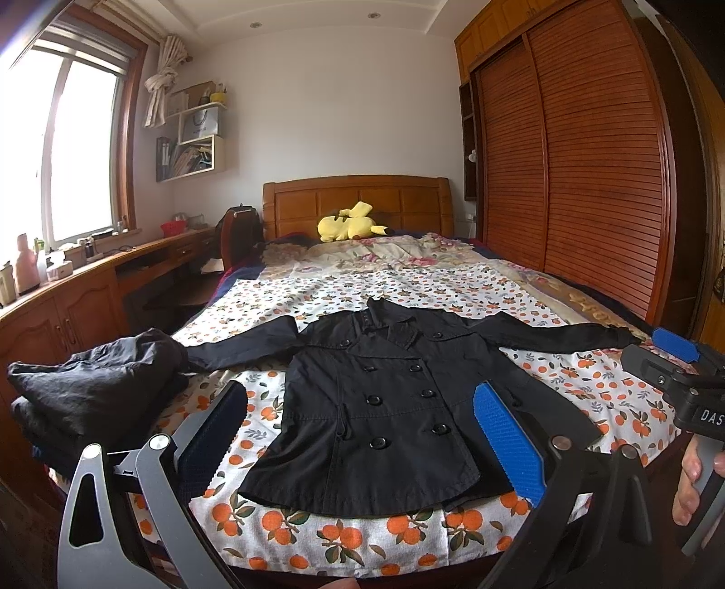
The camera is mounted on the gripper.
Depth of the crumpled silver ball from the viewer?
This image doesn't seem to have a crumpled silver ball in it.
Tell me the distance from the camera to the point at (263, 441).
0.38 meters
